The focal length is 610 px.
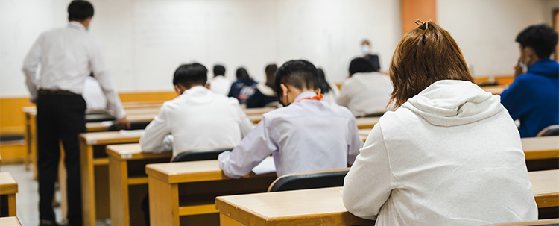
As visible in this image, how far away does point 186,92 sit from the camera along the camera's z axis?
127 inches

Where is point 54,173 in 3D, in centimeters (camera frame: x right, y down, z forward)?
(-152, 41, 408)

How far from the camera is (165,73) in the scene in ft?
32.1

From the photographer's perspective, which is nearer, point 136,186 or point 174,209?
point 174,209

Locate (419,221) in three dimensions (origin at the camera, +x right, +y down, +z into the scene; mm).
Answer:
(302, 235, 1309)

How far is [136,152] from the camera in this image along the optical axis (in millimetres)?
3123

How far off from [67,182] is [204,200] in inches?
67.2

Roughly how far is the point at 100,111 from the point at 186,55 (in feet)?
13.1

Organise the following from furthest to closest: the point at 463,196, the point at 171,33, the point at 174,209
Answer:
1. the point at 171,33
2. the point at 174,209
3. the point at 463,196

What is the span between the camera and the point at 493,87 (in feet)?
22.4

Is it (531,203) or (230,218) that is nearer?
(531,203)

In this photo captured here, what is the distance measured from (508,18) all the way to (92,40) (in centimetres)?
970

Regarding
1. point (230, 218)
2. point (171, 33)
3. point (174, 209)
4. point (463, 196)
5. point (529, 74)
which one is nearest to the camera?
point (463, 196)

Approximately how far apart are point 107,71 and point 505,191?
11.4ft

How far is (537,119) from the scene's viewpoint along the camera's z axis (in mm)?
3596

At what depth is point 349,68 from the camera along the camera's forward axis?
5953 mm

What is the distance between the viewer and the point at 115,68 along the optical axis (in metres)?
9.48

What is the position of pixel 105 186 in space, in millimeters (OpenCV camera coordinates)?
(-1244, 522, 4328)

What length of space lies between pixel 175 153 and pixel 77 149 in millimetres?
1156

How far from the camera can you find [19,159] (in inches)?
323

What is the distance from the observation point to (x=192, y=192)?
2.83m

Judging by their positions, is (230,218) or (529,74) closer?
(230,218)

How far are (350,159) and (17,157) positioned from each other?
22.2 feet
